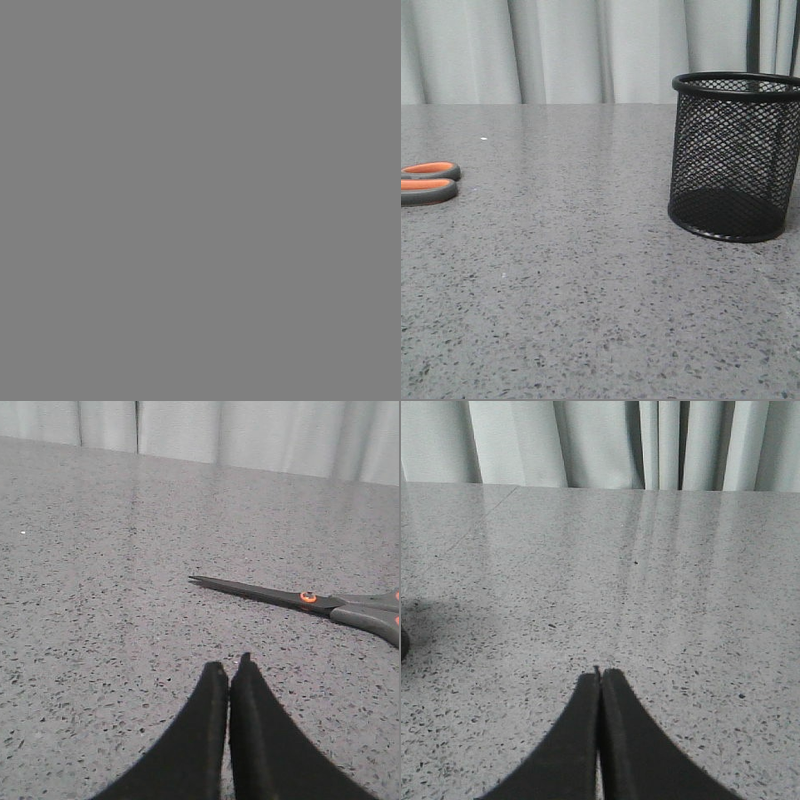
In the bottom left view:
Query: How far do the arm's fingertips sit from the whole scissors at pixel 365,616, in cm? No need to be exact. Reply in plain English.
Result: Measured from the fingertips, the whole scissors at pixel 365,616 is 18 centimeters away.
